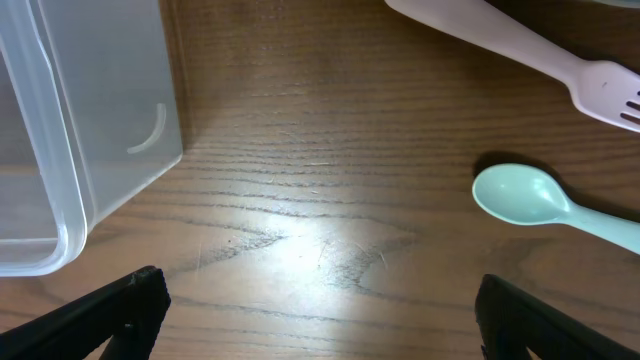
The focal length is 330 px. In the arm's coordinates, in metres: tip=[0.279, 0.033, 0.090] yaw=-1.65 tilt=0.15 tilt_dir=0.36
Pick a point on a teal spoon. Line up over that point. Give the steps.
Teal spoon: at (518, 194)
Where the gripper would land: (329, 186)
Error right in the picture ≈ 0.104 m
Error up in the picture ≈ 0.002 m
Picture right, in the arm's axes = (cos(yaw), sin(yaw)) = (cos(-1.65), sin(-1.65)) = (-0.079, -0.997)
Picture up, in the arm's axes = (-sin(yaw), cos(yaw)) = (0.997, -0.079)
Move = error right × picture right + error up × picture up = 0.104 × (-0.079, -0.997) + 0.002 × (0.997, -0.079) = (-0.006, -0.104) m
Goal = tip + move = (0.279, 0.033) + (-0.006, -0.104) = (0.273, -0.071) m
Distance to move = √((-0.006)² + (-0.104)²) = 0.104 m
Already lined up (within 0.02 m)? 0.104 ≥ 0.02, so no
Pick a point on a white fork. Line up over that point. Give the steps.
White fork: at (603, 85)
Where the gripper would land: (329, 186)
Error right in the picture ≈ 0.134 m
Error up in the picture ≈ 0.060 m
Picture right, in the arm's axes = (cos(yaw), sin(yaw)) = (cos(-1.65), sin(-1.65)) = (-0.079, -0.997)
Picture up, in the arm's axes = (-sin(yaw), cos(yaw)) = (0.997, -0.079)
Move = error right × picture right + error up × picture up = 0.134 × (-0.079, -0.997) + 0.060 × (0.997, -0.079) = (0.049, -0.138) m
Goal = tip + move = (0.279, 0.033) + (0.049, -0.138) = (0.328, -0.105) m
Distance to move = √(0.049² + (-0.138)²) = 0.146 m
Already lined up (within 0.02 m)? 0.146 ≥ 0.02, so no
